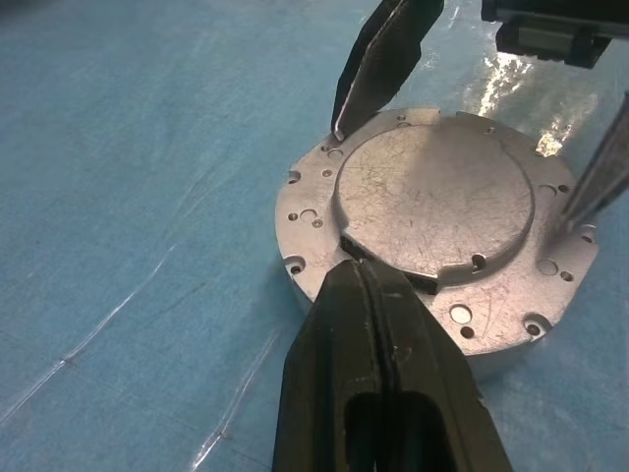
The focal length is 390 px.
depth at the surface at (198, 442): 5 inches
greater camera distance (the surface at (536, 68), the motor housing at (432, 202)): the surface at (536, 68)
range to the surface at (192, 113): 8 inches
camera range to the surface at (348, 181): 5 inches
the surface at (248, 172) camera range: 7 inches
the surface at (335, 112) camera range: 5 inches
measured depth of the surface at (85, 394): 5 inches
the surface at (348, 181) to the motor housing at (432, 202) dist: 1 inch
